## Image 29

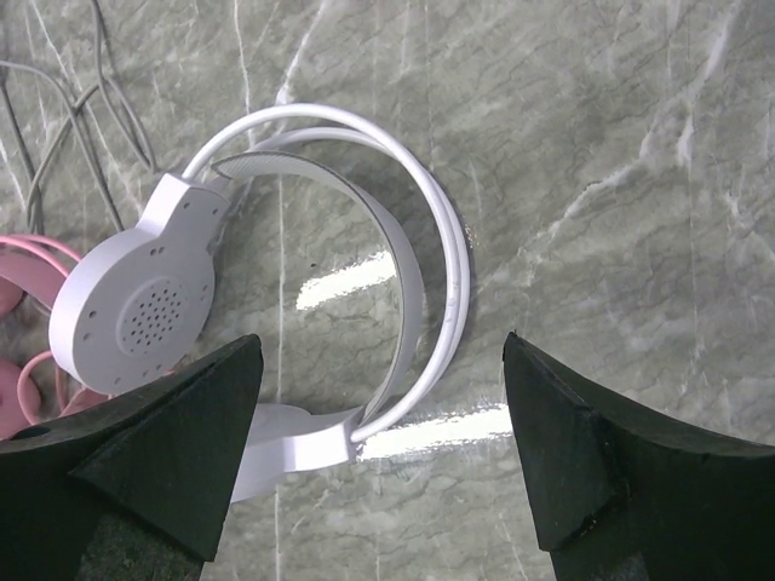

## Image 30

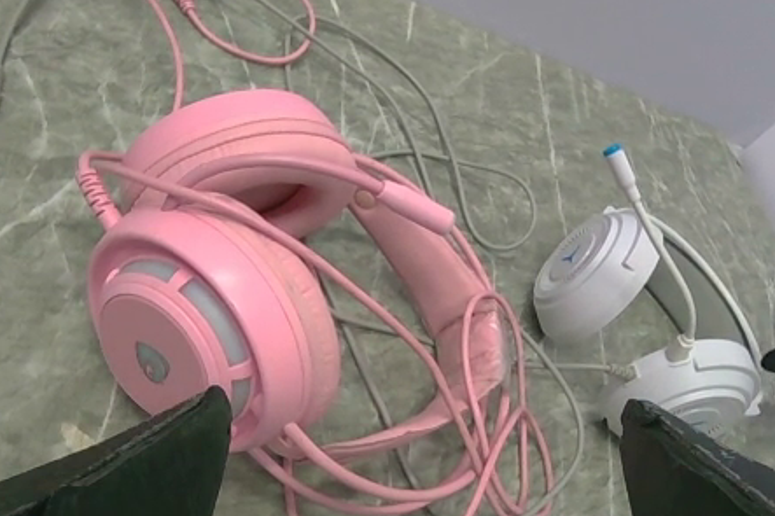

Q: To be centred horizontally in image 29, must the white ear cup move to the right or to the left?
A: Right
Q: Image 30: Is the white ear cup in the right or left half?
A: Right
